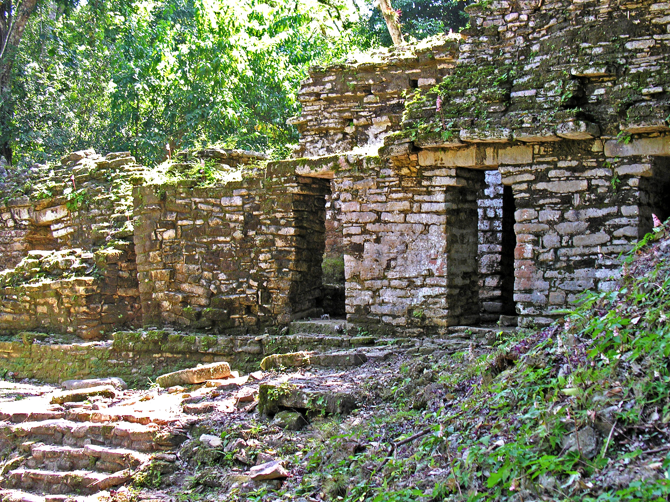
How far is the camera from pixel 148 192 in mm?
9848

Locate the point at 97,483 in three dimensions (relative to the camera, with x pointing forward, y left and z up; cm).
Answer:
(560, 193, -189)

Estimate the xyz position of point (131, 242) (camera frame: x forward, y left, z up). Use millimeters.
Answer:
(10538, 3150, 129)

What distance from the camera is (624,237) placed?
6453 mm

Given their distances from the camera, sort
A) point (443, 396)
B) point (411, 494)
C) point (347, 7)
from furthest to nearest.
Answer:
point (347, 7), point (443, 396), point (411, 494)

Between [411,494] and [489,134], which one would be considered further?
[489,134]

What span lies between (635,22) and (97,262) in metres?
7.94

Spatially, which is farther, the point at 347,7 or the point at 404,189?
the point at 347,7

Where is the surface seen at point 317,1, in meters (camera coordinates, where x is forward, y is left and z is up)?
(17.26, 0.44, 6.43)

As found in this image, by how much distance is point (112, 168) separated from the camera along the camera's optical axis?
11.8m

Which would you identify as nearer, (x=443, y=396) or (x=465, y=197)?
(x=443, y=396)

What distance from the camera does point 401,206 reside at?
7.72 m

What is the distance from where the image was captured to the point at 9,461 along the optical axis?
6405 millimetres

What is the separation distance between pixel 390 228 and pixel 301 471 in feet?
11.8

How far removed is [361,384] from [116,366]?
4700 mm

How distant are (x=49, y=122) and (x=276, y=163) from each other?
45.6 ft

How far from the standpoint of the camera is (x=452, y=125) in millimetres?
7272

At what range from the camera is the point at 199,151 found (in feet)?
34.2

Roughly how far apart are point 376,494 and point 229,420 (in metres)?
2.61

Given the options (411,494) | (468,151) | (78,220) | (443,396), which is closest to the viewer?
(411,494)

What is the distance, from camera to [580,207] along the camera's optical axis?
6713mm

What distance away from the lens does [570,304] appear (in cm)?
668

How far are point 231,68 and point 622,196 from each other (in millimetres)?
10702
